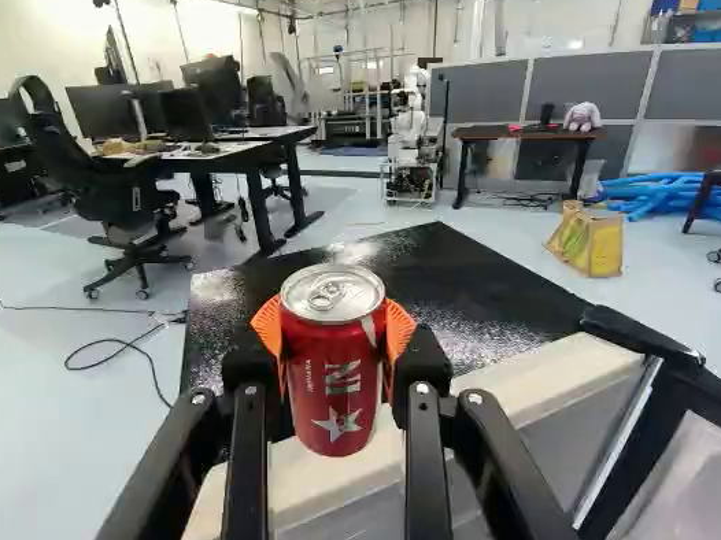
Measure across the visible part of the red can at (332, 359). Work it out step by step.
True size ≈ 11.5 cm
Edge pixels: (332, 265), (332, 455)
Apparent size = 455 − 265 = 190 px
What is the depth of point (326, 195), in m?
3.73
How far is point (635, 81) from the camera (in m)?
2.56
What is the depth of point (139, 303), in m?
1.96
